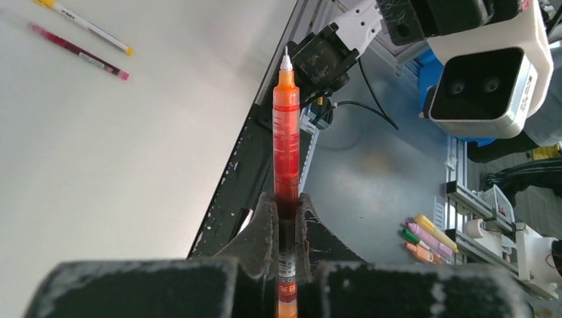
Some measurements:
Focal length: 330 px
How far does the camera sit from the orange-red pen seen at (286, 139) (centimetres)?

11.7

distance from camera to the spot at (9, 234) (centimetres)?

33.1

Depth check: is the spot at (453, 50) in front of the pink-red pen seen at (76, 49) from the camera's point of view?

Yes

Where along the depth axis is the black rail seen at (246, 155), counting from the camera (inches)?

19.6

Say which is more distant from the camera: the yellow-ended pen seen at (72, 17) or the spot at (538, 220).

spot at (538, 220)

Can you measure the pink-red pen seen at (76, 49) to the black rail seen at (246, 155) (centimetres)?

25.7

